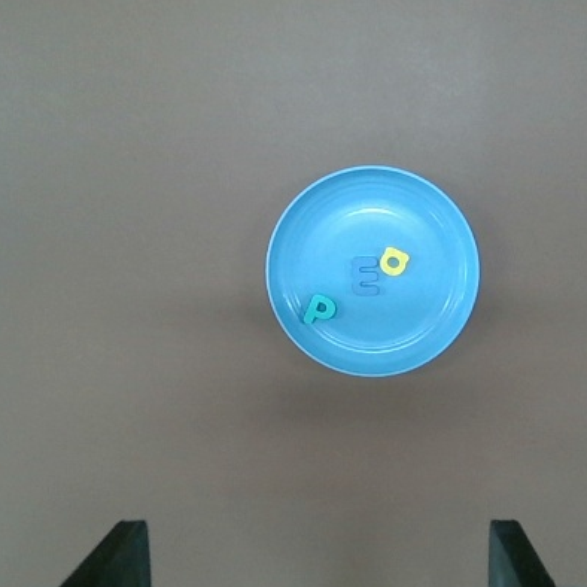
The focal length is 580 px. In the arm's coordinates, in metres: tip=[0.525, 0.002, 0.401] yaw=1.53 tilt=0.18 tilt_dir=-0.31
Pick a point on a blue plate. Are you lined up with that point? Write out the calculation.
Blue plate: at (371, 252)
Spot straight below the gripper: (367, 270)
Gap right in the picture: about 0.004 m
Gap up in the picture: about 0.016 m
Picture right, in the arm's axes = (cos(yaw), sin(yaw)) = (cos(1.53), sin(1.53)) = (0.041, 0.999)
Picture up, in the arm's axes = (-sin(yaw), cos(yaw)) = (-0.999, 0.041)
Move = gap right * picture right + gap up * picture up = 0.004 * (0.041, 0.999) + 0.016 * (-0.999, 0.041) = (-0.016, 0.005) m
New position = tip + move = (0.525, 0.002) + (-0.016, 0.005) = (0.509, 0.007) m
Length of the move = sqrt((-0.016)^2 + 0.005^2) = 0.017 m
Lined up (within 0.02 m)? 0.017 < 0.02, so yes
